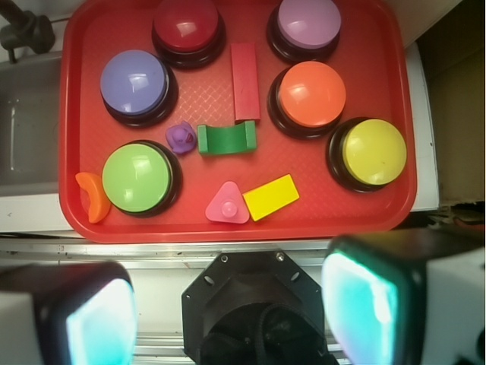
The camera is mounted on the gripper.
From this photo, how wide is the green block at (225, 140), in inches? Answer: 1.2
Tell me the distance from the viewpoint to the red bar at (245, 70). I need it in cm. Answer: 28.2
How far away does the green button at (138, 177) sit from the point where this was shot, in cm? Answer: 25.5
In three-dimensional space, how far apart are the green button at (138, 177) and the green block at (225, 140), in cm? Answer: 10.2
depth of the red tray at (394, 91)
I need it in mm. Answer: 298
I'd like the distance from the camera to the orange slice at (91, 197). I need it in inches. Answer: 10.7
